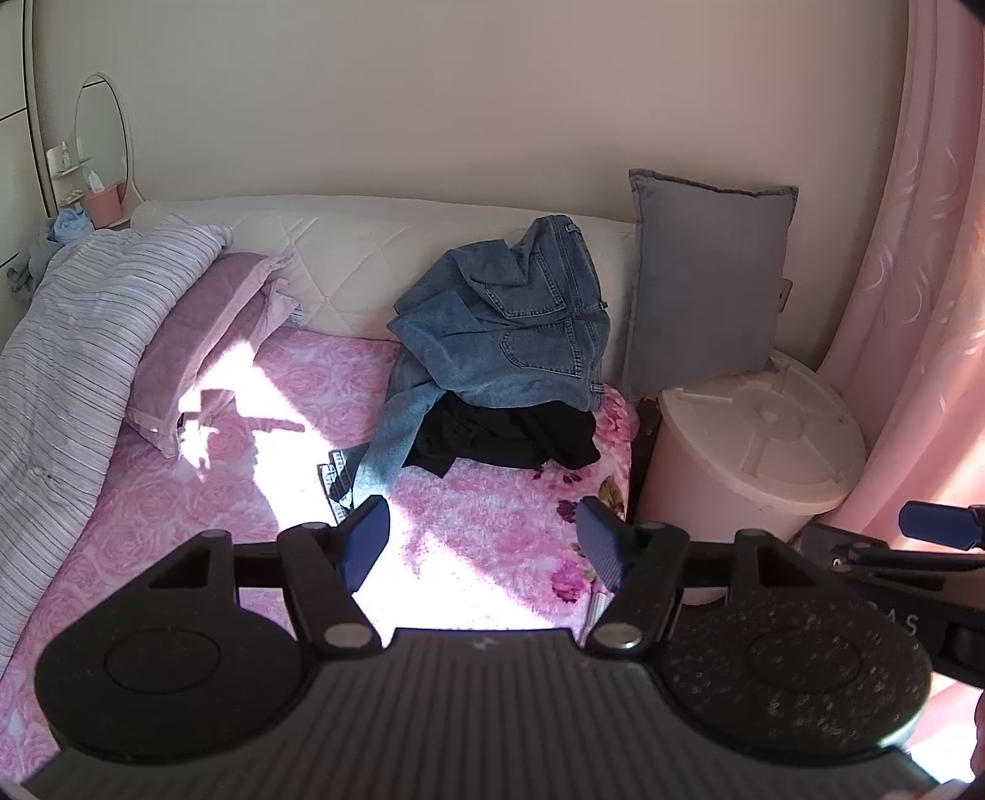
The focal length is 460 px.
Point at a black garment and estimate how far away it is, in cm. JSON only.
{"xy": [504, 437], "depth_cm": 70.5}
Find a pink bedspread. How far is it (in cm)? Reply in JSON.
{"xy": [480, 551], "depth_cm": 61.7}
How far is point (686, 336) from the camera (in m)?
0.803
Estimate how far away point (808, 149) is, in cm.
71.9
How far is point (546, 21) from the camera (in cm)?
69.7
